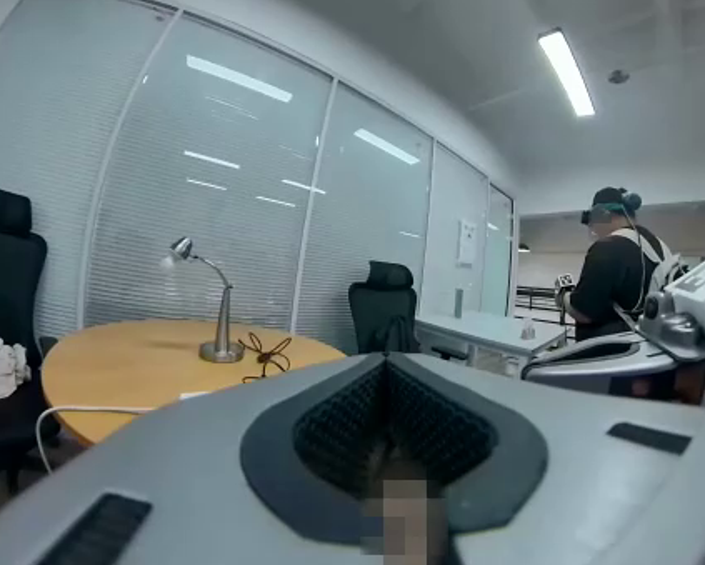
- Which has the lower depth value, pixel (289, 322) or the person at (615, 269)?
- The nearer one is the person at (615, 269).
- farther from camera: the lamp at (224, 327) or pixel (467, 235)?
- Pixel (467, 235) is the more distant one.
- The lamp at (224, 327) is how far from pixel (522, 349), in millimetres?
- 1423 millimetres
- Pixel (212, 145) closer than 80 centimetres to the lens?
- no
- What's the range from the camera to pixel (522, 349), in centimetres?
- It's about 121.1 centimetres away.
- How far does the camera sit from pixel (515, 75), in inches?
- 72.1 inches.
